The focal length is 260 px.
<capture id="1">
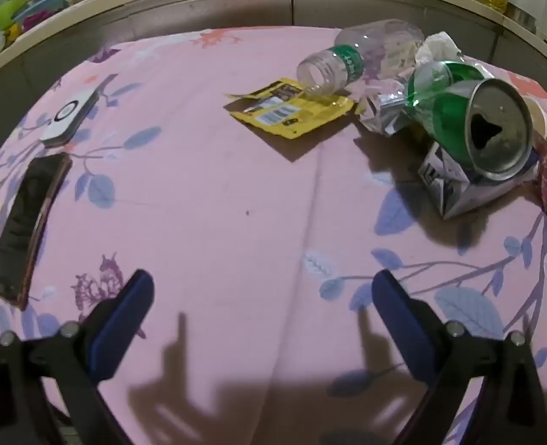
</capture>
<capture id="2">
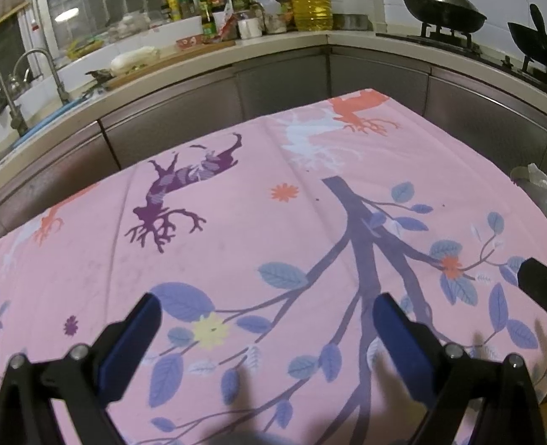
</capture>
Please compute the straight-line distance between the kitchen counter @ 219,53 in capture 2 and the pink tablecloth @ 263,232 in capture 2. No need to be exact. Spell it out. Five hundred fifty millimetres
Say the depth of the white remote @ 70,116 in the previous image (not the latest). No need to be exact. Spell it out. Two hundred thirty-six millimetres
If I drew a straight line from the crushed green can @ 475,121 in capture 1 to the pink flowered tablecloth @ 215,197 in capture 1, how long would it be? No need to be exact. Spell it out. One hundred seventy-five millimetres
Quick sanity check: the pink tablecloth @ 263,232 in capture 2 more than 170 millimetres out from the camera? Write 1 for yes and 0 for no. 1
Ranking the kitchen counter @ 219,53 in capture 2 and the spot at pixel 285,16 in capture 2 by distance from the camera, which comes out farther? The spot at pixel 285,16 in capture 2
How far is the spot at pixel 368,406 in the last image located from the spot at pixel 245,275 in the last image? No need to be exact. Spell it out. One hundred fifty-eight millimetres
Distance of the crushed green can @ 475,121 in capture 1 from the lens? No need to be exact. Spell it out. One hundred three millimetres
